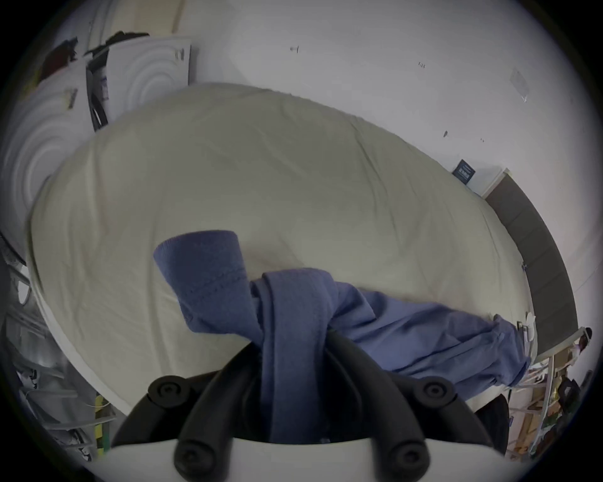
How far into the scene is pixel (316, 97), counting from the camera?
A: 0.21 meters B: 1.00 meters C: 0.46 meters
C
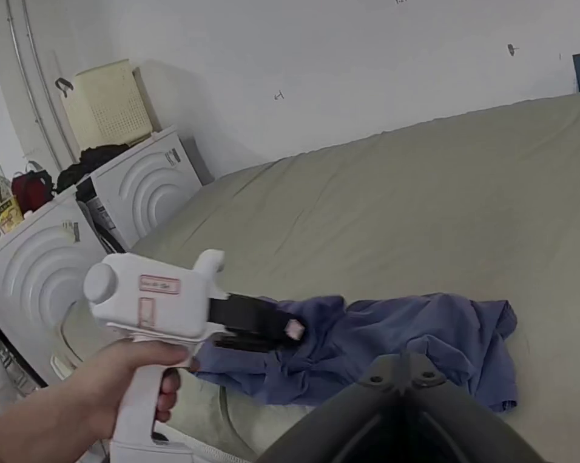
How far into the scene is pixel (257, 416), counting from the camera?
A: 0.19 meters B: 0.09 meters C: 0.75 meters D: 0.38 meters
D
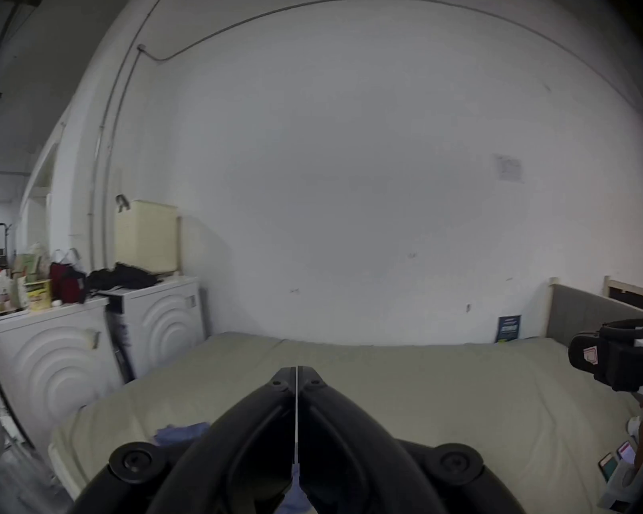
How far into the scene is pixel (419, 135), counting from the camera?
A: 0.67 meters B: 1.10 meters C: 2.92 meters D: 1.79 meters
B
